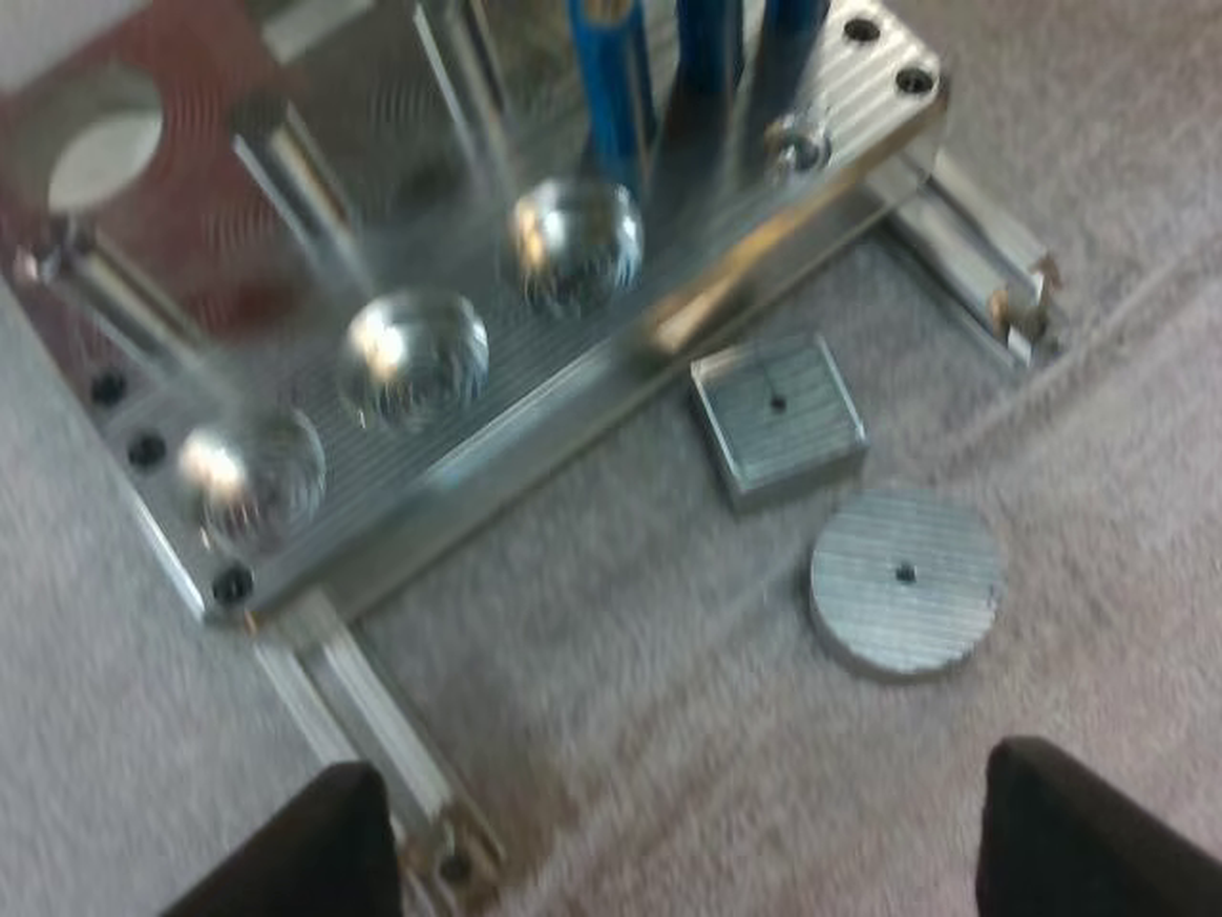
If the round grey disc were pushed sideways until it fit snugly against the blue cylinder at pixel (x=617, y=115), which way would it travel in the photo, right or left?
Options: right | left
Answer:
left
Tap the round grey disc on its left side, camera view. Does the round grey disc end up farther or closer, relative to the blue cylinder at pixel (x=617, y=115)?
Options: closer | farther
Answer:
farther
